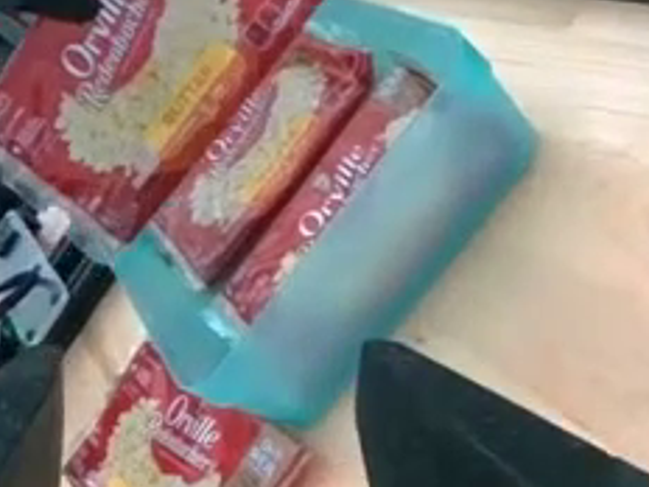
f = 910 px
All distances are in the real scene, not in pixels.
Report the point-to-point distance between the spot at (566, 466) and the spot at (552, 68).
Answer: approx. 36.9 centimetres
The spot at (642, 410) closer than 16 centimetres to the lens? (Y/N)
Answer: N
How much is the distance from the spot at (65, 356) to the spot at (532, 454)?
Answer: approx. 55.5 centimetres
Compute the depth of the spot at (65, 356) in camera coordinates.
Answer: approx. 59.7 centimetres
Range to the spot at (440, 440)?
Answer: approx. 8.8 centimetres
